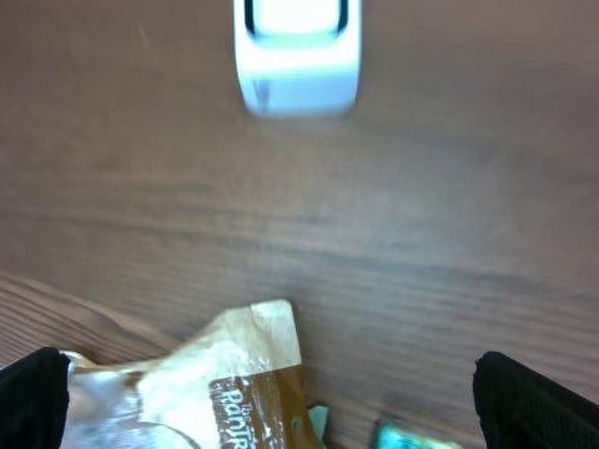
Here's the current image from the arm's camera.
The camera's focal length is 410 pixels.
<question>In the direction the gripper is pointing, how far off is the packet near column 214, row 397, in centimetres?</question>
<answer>11.9</answer>
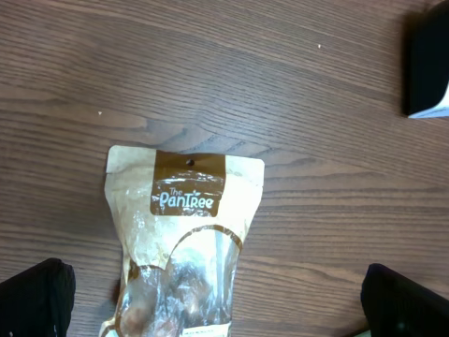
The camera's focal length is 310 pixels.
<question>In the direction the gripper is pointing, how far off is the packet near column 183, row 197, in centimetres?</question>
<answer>17.6</answer>
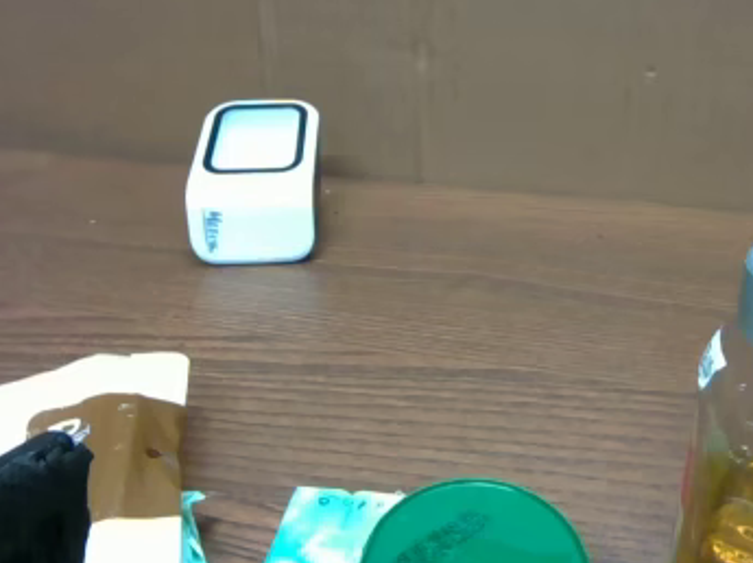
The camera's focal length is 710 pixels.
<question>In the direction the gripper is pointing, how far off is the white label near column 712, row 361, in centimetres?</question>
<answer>10.8</answer>
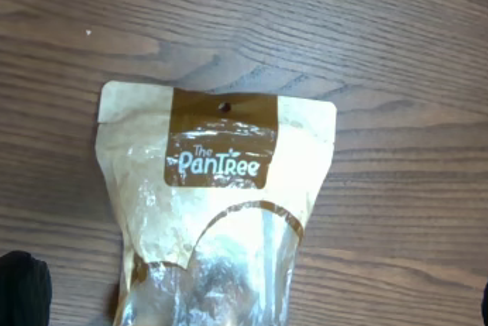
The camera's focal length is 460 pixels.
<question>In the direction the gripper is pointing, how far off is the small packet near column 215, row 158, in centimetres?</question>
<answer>17.7</answer>
